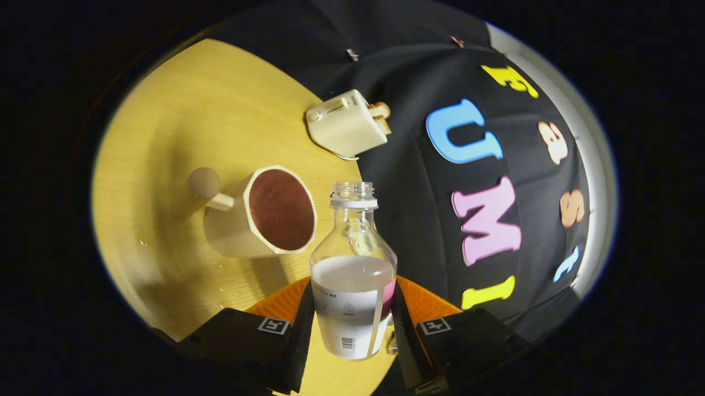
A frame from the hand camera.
Figure out whether the surface at column 375, row 88 or the uncapped bottle at column 353, row 264 is nearer the camera. Answer in JSON. Answer: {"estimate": "uncapped bottle at column 353, row 264"}
Depth of the surface at column 421, row 246 from the viewer (m)? Answer in JSON. Answer: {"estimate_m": 0.698}
Less than 1.7 meters from the camera: is that where the surface at column 414, row 154 is? Answer in JSON. Answer: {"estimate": true}
Which has the lower depth value, the surface at column 268, row 93 or the surface at column 448, row 261? Answer in JSON. Answer: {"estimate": "surface at column 268, row 93"}
Has the surface at column 251, row 156 got more than 0.2 meters of space between it and the camera? Answer in JSON. Answer: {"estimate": true}
Checking: how far is the uncapped bottle at column 353, row 264 from the surface at column 421, row 246 (m)? Answer in JSON. Answer: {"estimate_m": 0.672}
Estimate depth: the surface at column 454, row 274. Report lengths in m. Answer in JSON. Answer: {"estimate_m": 0.648}
Estimate the true distance between the surface at column 251, row 156 and the surface at column 268, row 93. Report lengths in m. Answer in JSON. Answer: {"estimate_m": 0.257}
